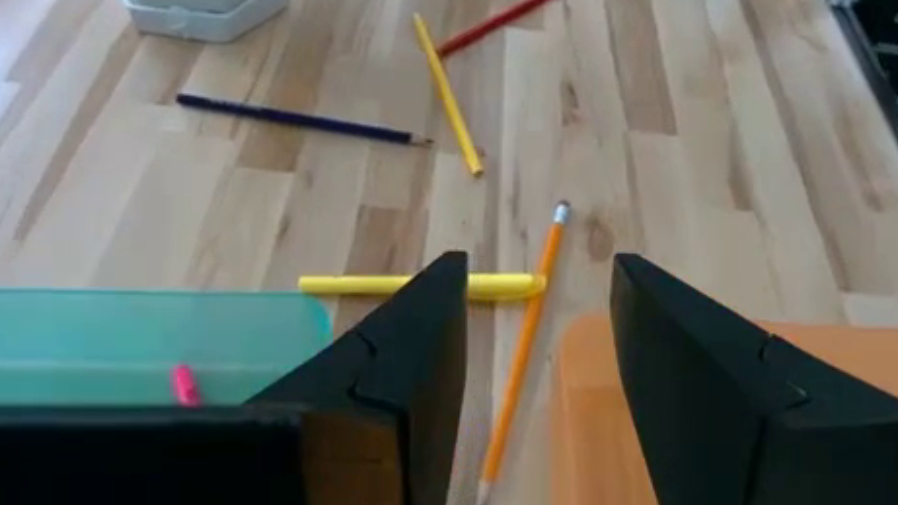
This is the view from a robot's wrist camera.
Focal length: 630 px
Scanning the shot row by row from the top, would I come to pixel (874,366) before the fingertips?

No.

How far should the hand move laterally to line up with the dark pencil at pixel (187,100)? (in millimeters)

That's 218 mm left.

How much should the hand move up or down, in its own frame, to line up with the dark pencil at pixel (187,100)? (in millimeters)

It's 42 mm down.

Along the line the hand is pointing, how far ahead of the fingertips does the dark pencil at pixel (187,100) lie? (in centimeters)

The dark pencil at pixel (187,100): 31.9 cm.

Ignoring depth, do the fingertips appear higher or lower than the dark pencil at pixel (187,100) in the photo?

The fingertips are lower in the photo.

